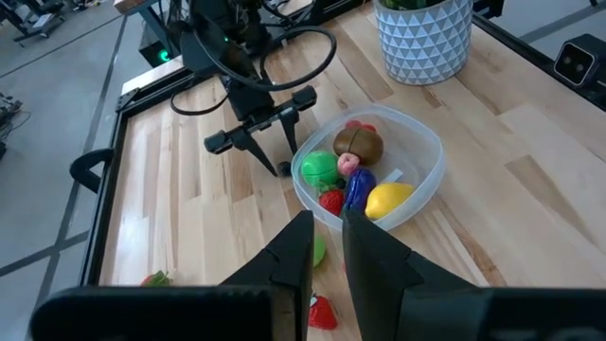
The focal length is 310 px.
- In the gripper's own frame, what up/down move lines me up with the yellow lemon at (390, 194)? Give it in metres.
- The TCP, moving up or down in the gripper frame to center on the yellow lemon at (390, 194), needs to go 0.078 metres down.
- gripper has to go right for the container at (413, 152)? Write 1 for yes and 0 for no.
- 1
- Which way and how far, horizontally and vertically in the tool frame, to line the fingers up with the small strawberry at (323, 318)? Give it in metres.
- The alignment correction needed for the small strawberry at (323, 318) in the gripper's frame is 0.008 metres to the right and 0.192 metres down.
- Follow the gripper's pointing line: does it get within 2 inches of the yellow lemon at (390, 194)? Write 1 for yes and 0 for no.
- 0
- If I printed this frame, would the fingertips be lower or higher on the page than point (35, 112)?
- In the frame, the fingertips appear lower than point (35, 112).
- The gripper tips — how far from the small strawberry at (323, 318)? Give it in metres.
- The distance separating the small strawberry at (323, 318) from the fingertips is 0.243 metres.
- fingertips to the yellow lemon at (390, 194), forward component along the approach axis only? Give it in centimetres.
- Along the gripper's pointing direction, the yellow lemon at (390, 194) lies ahead of the fingertips by 20.6 centimetres.
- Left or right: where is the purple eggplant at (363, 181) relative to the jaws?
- The purple eggplant at (363, 181) lies to the gripper's right.
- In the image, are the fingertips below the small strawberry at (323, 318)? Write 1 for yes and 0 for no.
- 0.
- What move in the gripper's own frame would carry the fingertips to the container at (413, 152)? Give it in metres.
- In the gripper frame, the offset from the fingertips to the container at (413, 152) is 0.135 metres to the right, 0.060 metres down and 0.303 metres forward.
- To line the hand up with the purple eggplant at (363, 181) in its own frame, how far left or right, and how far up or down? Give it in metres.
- The alignment correction needed for the purple eggplant at (363, 181) in the end effector's frame is 0.058 metres to the right and 0.078 metres down.
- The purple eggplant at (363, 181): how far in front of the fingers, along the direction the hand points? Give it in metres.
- The fingertips would come level with the purple eggplant at (363, 181) after a forward move of 0.245 metres.
